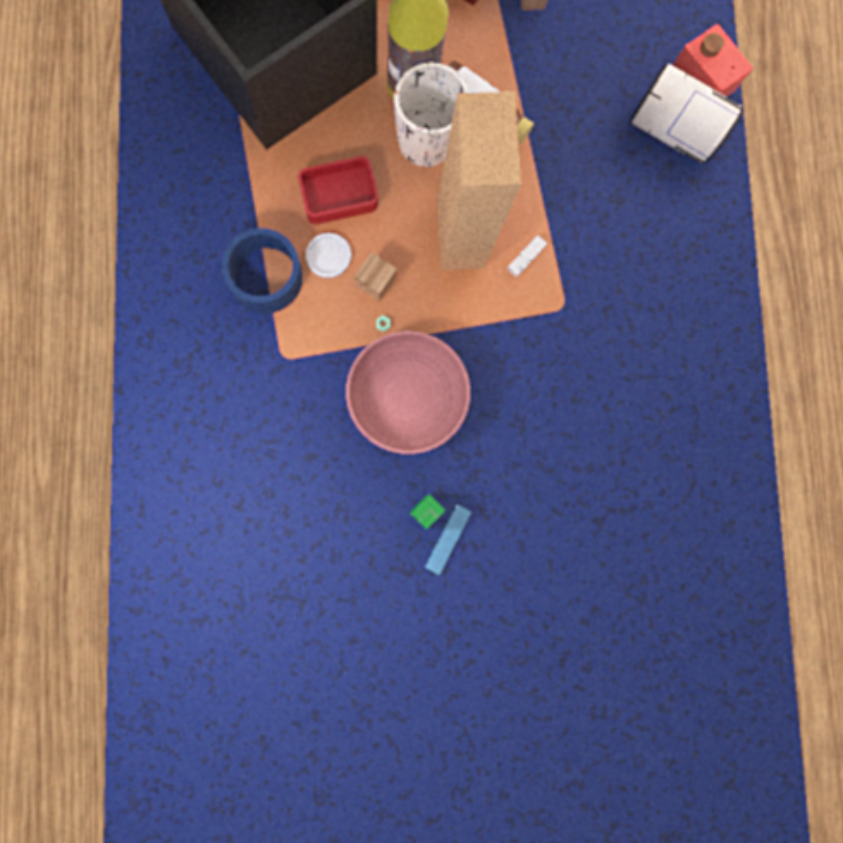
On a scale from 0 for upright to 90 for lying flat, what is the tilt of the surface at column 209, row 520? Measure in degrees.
90°
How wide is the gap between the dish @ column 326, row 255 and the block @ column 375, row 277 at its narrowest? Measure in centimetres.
2.1 centimetres
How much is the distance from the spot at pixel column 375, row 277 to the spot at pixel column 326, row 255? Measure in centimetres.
8.1 centimetres
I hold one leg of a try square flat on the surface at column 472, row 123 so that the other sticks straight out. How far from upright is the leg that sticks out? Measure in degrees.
0°
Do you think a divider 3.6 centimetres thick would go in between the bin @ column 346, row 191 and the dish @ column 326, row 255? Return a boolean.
false
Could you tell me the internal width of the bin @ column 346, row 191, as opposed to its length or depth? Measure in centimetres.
5.6 centimetres
